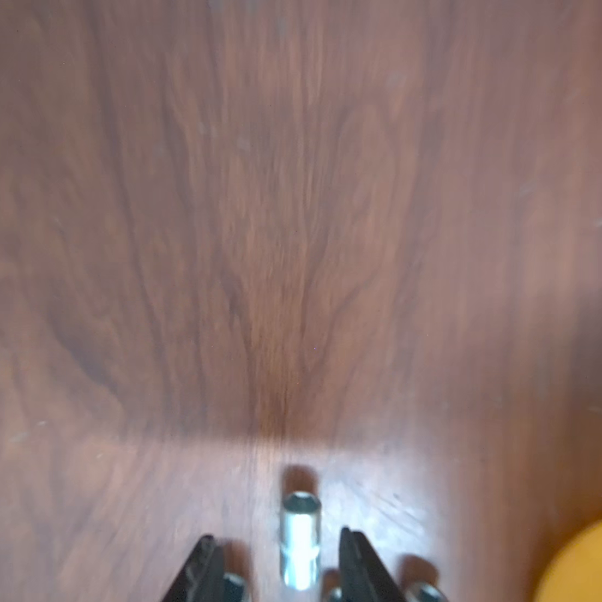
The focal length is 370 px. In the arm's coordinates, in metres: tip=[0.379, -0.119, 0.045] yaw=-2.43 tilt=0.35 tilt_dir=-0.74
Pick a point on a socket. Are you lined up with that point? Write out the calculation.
Socket: pixel (300, 541)
Spot straight below the gripper: (291, 472)
Error right in the picture ≈ 0.003 m
Error up in the picture ≈ -0.021 m
Picture right, in the arm's axes = (cos(yaw), sin(yaw)) = (cos(-2.43), sin(-2.43)) = (-0.757, -0.653)
Picture up, in the arm's axes = (-sin(yaw), cos(yaw)) = (0.653, -0.757)
Move = error right × picture right + error up × picture up = 0.003 × (-0.757, -0.653) + (-0.021) × (0.653, -0.757) = (-0.016, 0.014) m
Target = tip + move = (0.379, -0.119) + (-0.016, 0.014) = (0.363, -0.105) m
Distance to move = √((-0.016)² + 0.014²) = 0.021 m
Lined up (within 0.02 m)? 0.021 ≥ 0.02, so no
